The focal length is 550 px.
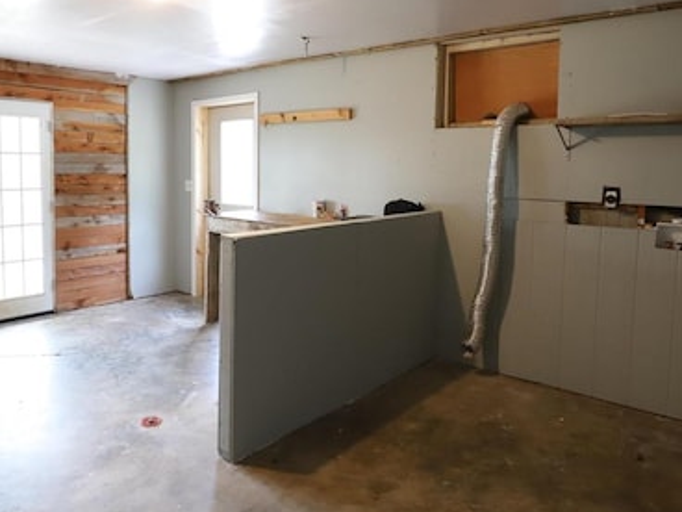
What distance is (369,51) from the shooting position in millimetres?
4220

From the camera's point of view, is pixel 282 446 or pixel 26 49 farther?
pixel 26 49

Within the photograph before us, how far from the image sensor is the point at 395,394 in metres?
3.59

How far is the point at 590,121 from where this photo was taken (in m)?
3.17

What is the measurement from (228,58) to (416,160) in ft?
6.19

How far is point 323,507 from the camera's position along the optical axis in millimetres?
2423

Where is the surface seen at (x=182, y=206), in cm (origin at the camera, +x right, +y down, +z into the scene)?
(-176, -56, 599)

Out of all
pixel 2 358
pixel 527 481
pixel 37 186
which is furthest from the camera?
pixel 37 186

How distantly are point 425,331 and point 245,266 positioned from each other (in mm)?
1906

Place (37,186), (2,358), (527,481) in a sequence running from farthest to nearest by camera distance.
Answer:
1. (37,186)
2. (2,358)
3. (527,481)

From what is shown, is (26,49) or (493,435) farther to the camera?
(26,49)

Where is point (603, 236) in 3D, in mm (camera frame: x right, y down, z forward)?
(1609, -131, 3413)

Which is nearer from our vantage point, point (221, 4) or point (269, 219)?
point (221, 4)

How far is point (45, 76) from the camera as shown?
4.80m

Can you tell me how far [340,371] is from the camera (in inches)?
131

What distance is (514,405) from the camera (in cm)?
346

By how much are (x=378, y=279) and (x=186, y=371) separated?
1.51 m

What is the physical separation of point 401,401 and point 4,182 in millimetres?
3876

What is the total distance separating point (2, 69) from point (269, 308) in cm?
366

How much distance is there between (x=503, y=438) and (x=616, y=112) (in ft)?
6.57

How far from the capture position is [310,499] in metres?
2.47

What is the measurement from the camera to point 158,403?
11.1 feet

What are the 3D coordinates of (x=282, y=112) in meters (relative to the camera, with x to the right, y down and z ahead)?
(-0.54, -1.32, 4.88)
